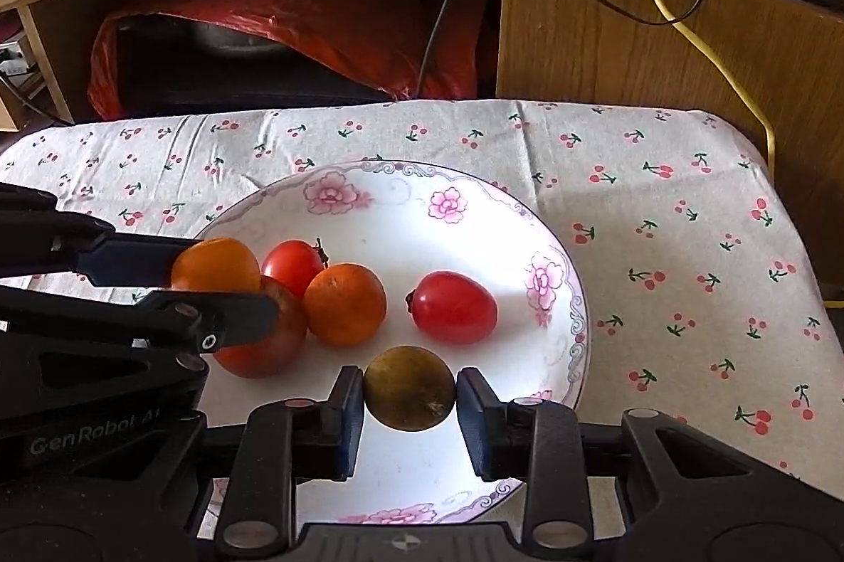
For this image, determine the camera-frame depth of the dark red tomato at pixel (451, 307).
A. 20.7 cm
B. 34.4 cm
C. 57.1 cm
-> A
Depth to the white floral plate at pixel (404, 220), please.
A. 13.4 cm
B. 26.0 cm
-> B
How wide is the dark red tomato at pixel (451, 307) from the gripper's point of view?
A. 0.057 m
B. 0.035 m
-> B
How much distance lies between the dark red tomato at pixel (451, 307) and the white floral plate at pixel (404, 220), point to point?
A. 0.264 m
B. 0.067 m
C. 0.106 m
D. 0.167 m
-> B
